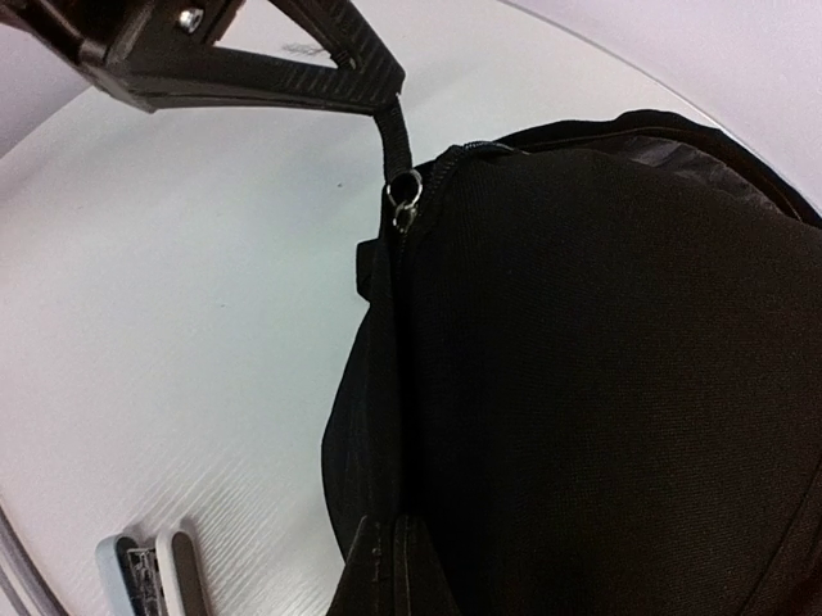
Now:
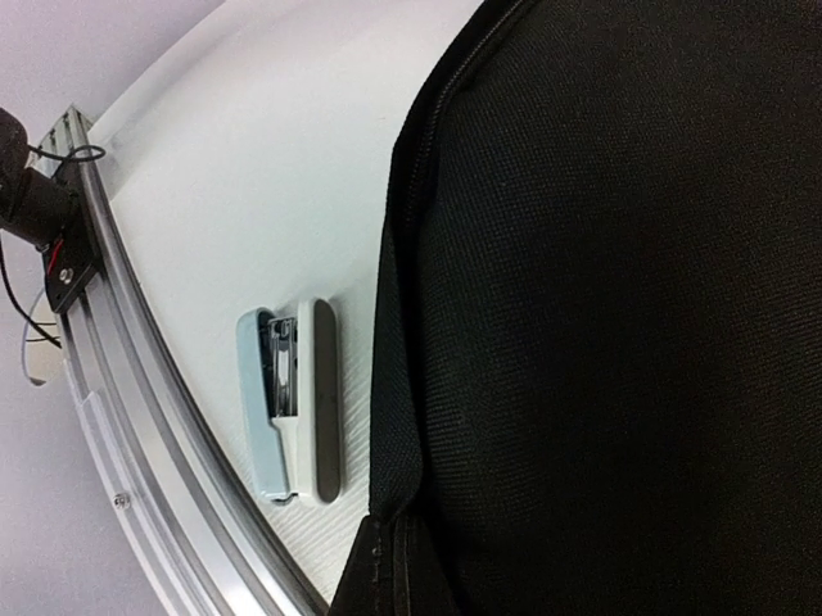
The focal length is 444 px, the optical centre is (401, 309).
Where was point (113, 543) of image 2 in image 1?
out of view
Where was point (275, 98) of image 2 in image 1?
[109, 255]
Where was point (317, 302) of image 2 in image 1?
[174, 536]
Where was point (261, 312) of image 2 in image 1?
[119, 539]
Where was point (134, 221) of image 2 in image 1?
out of view
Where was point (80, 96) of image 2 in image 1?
out of view
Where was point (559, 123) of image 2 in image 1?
[426, 452]
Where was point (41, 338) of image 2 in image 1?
out of view
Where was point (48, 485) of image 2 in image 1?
out of view
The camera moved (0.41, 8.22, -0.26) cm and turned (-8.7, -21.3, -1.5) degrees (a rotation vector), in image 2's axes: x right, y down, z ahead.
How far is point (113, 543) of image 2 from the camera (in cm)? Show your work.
In image 1: out of view, so can't triangulate
Depth: about 23.1 cm
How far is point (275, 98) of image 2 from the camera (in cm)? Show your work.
In image 1: (109, 255)
Lens distortion: too large to triangulate
Depth: about 32.0 cm
